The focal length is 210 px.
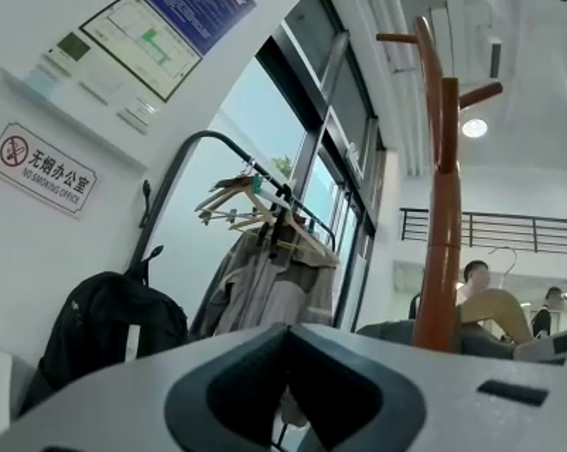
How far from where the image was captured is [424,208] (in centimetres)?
450.5

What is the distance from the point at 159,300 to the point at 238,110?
3.520ft

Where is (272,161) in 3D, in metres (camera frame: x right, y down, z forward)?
(-0.078, -0.439, 1.415)

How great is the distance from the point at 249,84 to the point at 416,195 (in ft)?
16.208

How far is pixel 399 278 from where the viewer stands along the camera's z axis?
4.442m

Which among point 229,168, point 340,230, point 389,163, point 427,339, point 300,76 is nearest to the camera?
point 427,339

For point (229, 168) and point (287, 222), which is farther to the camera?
point (229, 168)

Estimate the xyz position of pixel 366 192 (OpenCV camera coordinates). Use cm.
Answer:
(123.8, -49.4, 302.4)

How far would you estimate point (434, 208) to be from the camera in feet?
0.603

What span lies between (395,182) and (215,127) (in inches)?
160.63

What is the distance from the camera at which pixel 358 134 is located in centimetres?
313.1

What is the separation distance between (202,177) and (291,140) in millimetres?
926

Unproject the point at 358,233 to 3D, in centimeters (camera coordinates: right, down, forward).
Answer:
(105.8, 11.1, 291.9)

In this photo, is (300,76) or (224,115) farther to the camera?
(300,76)

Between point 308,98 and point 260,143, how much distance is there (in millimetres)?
611

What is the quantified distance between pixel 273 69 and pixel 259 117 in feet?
1.314

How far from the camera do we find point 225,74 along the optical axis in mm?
611

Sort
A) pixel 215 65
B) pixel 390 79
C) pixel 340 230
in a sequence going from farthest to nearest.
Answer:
pixel 390 79, pixel 340 230, pixel 215 65

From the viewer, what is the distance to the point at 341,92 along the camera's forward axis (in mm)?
2474

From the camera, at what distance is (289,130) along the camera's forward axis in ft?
5.114

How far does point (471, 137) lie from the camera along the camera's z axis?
3.572 metres

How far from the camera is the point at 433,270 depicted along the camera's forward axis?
0.166 metres

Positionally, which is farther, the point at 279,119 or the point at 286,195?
the point at 279,119
